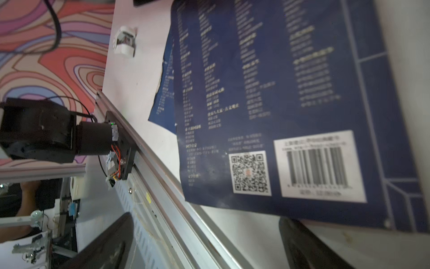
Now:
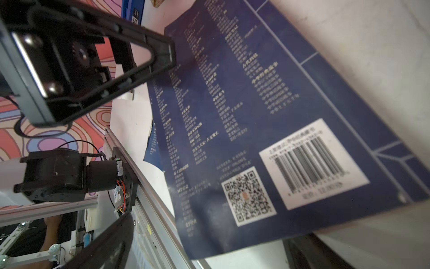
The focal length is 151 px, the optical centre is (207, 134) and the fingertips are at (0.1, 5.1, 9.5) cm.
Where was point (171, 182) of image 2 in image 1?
[181, 136]
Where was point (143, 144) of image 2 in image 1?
[147, 103]
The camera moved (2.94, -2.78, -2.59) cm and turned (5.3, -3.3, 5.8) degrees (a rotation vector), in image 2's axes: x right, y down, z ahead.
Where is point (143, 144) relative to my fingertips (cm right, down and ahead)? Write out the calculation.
Match in image 1: (147, 103)
Lens distortion: small, but non-square pixels can throw off triangulation
Depth by eye ≈ 28.5 cm
Right of the camera ≈ -12.1 cm
Down from the camera ≈ 1.7 cm
Offset = (right, down, depth) - fingertips = (-12.1, 1.7, 28.5) - (0.1, 5.1, 9.5) = (-12.2, -3.4, 19.0) cm
Between the fingers? no
